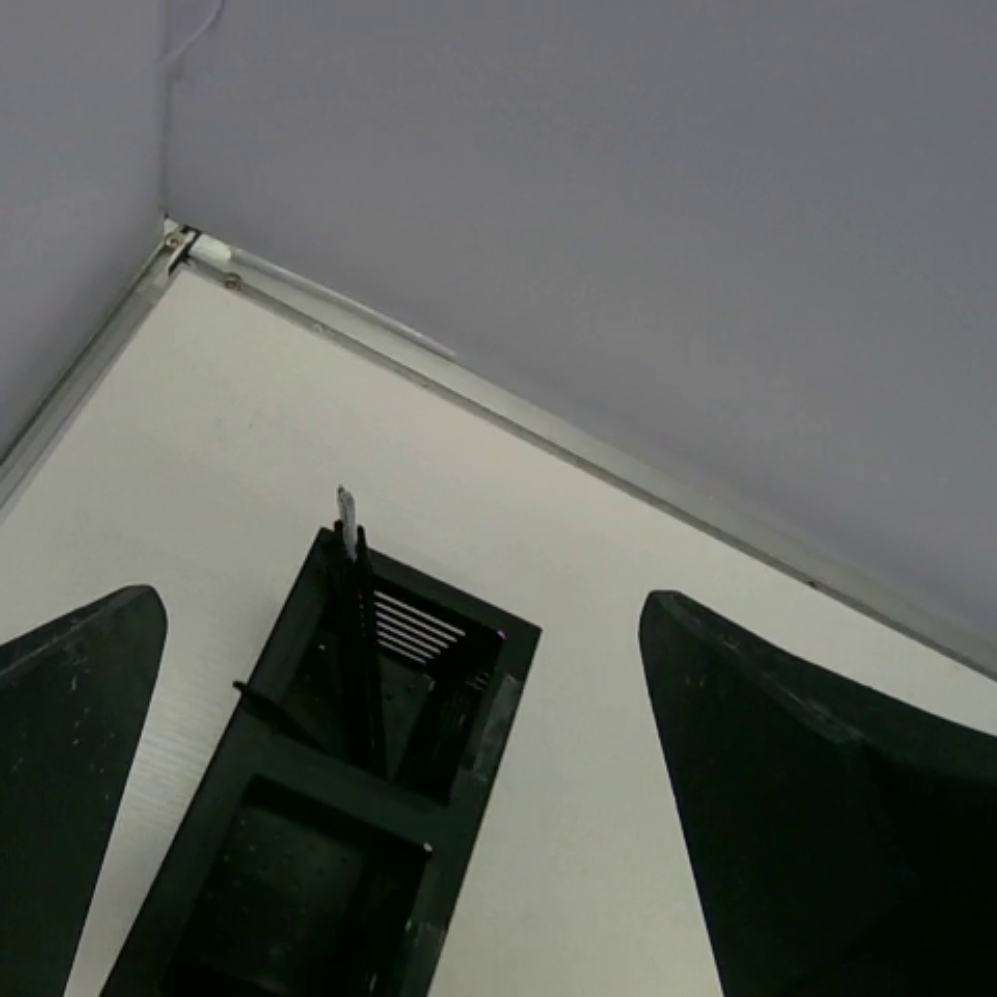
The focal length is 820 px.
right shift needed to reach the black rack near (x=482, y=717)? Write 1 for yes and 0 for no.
1
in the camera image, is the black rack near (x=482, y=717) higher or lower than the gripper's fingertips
lower
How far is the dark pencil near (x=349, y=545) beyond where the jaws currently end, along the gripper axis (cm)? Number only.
11.3
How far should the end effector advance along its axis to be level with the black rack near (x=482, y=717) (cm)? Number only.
6.3
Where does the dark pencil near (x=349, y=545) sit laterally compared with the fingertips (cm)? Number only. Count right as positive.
-2.8
